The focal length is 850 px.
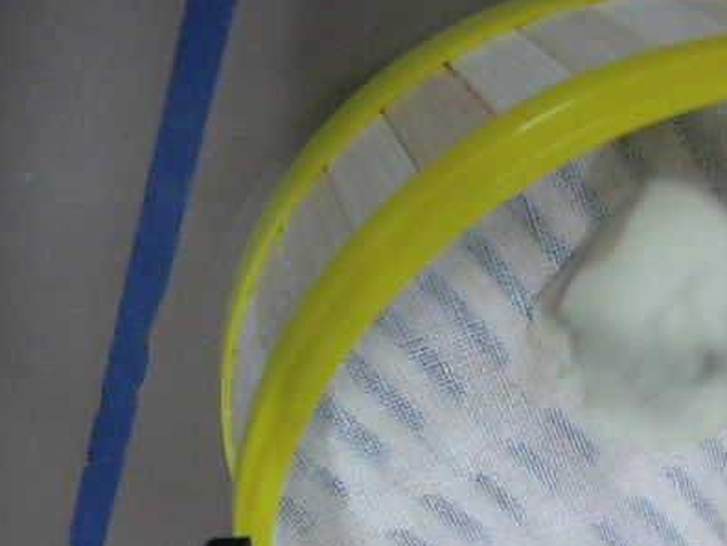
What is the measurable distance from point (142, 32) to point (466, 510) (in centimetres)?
14.9

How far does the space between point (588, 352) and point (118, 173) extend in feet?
0.403

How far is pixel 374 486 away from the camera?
0.224 meters

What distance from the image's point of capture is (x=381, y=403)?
211 mm

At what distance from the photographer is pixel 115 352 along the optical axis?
22.3 cm

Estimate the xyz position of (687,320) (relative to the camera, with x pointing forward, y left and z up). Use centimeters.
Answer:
(21.9, -8.5, -1.3)

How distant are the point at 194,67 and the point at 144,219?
0.039 metres

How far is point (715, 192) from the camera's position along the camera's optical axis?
203mm

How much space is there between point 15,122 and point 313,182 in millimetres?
64

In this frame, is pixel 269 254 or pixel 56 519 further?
pixel 56 519

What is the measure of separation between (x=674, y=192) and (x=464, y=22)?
6.5 cm

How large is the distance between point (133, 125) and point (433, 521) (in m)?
0.130

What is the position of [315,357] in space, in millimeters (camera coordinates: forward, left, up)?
(162, 9, -16)

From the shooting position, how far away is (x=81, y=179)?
7.83 inches

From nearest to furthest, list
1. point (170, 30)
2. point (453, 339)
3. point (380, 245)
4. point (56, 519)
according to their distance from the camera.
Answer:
point (380, 245) < point (170, 30) < point (453, 339) < point (56, 519)

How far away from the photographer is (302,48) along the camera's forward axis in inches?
7.61

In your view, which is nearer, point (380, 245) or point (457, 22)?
point (380, 245)

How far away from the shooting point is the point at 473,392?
21.6 centimetres

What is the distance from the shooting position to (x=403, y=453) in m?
0.221

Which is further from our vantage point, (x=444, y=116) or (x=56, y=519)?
(x=56, y=519)

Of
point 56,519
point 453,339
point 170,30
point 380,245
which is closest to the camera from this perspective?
point 380,245

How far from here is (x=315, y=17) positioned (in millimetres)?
190

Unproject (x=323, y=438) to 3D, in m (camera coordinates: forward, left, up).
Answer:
(0.212, 0.010, -0.040)
